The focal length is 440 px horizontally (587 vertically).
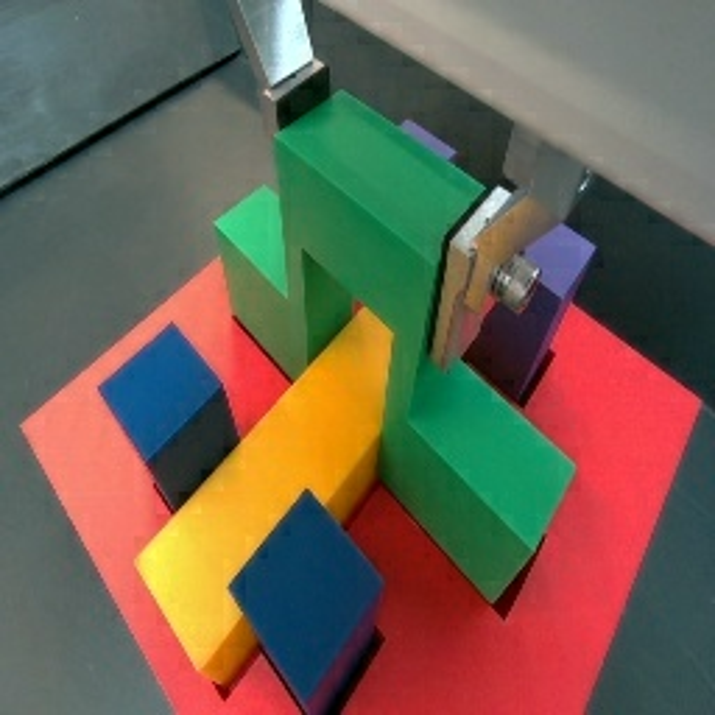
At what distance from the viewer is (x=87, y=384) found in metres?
0.21

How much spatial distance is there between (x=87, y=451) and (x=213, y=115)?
0.29m

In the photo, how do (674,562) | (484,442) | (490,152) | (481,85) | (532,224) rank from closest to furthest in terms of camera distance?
1. (481,85)
2. (532,224)
3. (484,442)
4. (674,562)
5. (490,152)

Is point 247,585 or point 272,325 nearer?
point 247,585

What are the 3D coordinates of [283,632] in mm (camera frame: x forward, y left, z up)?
(110, 17, -53)

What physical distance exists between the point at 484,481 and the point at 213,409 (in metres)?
0.09

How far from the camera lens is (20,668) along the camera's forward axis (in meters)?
0.20

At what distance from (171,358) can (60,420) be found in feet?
0.30

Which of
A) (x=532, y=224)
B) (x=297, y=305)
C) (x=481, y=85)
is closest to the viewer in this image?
(x=481, y=85)

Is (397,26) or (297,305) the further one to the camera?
(297,305)

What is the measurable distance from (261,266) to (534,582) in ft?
0.47

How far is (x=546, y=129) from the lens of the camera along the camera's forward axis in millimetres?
68

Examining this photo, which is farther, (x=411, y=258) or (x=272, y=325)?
(x=272, y=325)

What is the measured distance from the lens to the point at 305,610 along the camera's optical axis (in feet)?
0.37

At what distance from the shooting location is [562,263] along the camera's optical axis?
0.560 ft

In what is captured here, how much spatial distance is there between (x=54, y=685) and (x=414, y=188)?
0.743ft

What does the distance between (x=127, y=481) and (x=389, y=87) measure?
0.955ft

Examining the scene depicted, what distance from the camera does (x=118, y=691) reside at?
197 millimetres

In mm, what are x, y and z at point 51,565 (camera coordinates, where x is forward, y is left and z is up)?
(221, 152, -80)

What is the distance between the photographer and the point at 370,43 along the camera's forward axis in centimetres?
34.5

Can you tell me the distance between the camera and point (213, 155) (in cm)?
37.5

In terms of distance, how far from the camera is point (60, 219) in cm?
33.5

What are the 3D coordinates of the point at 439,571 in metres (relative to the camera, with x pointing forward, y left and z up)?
(0.172, -0.036, -0.064)
